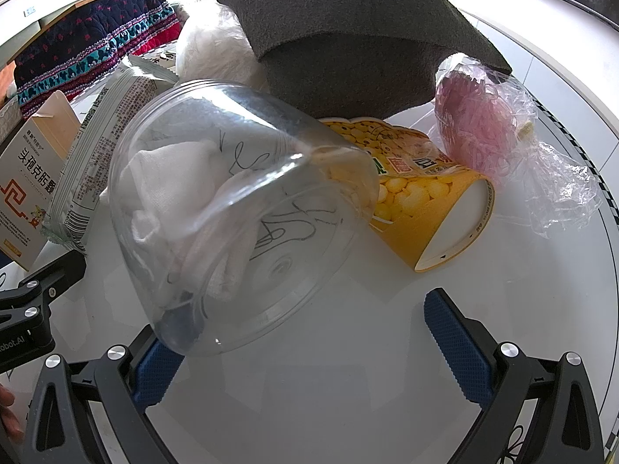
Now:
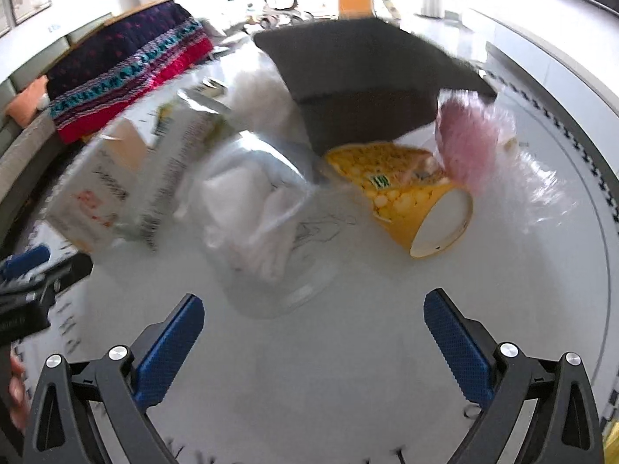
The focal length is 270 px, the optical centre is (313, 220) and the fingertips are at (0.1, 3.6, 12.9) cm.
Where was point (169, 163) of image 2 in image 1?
[100, 144]
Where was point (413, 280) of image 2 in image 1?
[411, 296]
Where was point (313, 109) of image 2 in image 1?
[283, 66]
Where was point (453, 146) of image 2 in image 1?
[466, 126]
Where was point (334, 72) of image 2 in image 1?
[315, 11]
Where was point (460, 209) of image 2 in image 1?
[477, 207]
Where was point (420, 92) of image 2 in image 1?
[426, 49]
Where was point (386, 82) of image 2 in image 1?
[384, 25]
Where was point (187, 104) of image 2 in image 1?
[128, 71]
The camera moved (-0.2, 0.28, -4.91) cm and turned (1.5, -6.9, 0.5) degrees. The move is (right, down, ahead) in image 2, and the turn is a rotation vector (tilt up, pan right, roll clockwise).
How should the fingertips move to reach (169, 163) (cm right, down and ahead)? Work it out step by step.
Same point in image 1: (100, 144)
Lens distortion: too large to triangulate
Estimated depth: about 18.9 cm
Right of the camera: about -11.4 cm
Down from the camera: about -4.5 cm
Offset = (right, down, depth) - fingertips = (-11.4, -4.5, 18.9) - (0.1, 3.6, 12.9) = (-11.5, -8.1, 6.0) cm
Between the fingers? no
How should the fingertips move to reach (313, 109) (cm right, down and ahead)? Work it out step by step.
Same point in image 1: (283, 66)
Lens distortion: too large to triangulate
Estimated depth: about 15.6 cm
Right of the camera: about 0.0 cm
Down from the camera: about -6.8 cm
Offset = (right, down, depth) - fingertips = (0.0, -6.8, 15.6) - (0.1, 3.6, 12.9) = (-0.1, -10.4, 2.7) cm
Between the fingers? no
